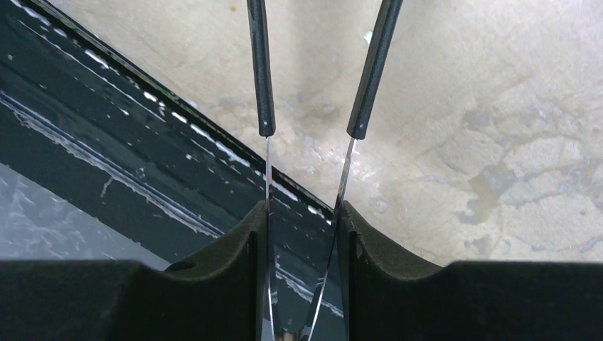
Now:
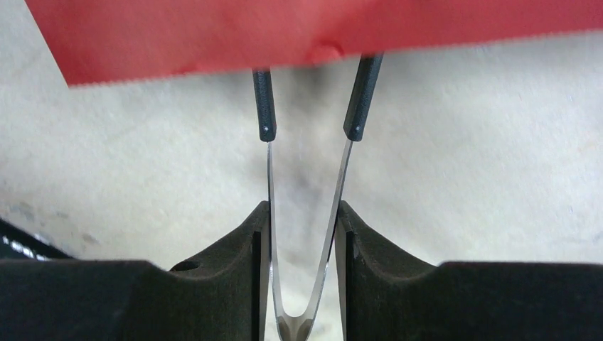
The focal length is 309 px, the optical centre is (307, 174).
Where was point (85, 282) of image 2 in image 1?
on the gripper
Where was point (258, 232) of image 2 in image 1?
on the gripper
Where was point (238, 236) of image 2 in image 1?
on the gripper
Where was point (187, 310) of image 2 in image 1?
on the gripper
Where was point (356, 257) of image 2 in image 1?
on the gripper
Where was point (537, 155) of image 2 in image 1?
out of view
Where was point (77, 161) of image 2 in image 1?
out of view
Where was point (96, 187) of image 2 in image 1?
out of view
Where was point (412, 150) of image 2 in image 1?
out of view
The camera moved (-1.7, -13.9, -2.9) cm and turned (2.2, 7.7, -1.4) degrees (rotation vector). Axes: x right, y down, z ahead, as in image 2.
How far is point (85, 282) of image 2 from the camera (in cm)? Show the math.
Same point in image 1: it moves with the camera, so can't triangulate
Estimated depth ≈ 3.3 cm
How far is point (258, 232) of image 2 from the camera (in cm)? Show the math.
Same point in image 1: it moves with the camera, so can't triangulate
Estimated depth ≈ 10.3 cm
